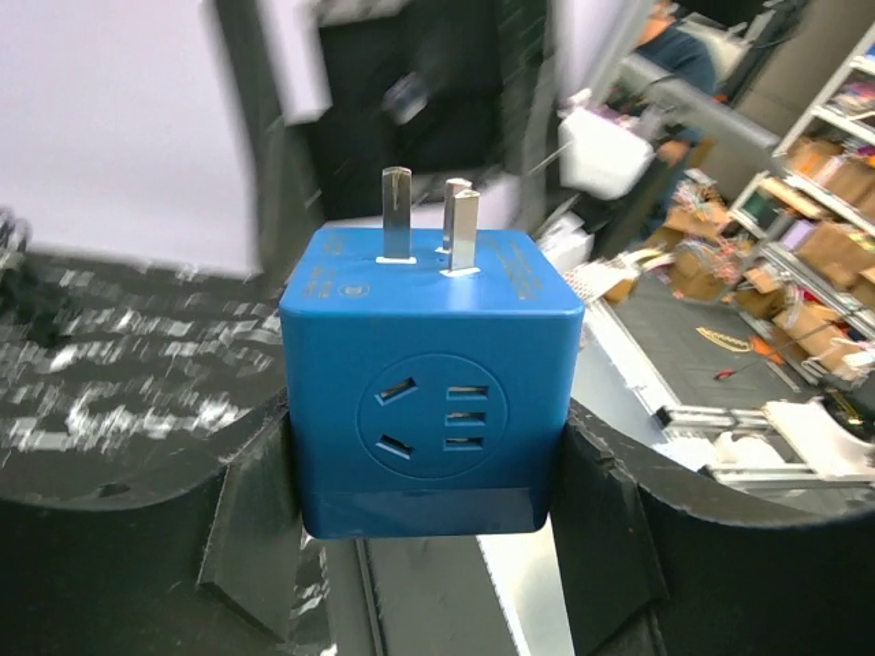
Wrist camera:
(1) Estimate the blue socket block's real width, not how big it looks in the image.
Solution: 2.3 inches
(2) Work out how far the blue socket block is from the camera's viewpoint.
Solution: 4.2 inches
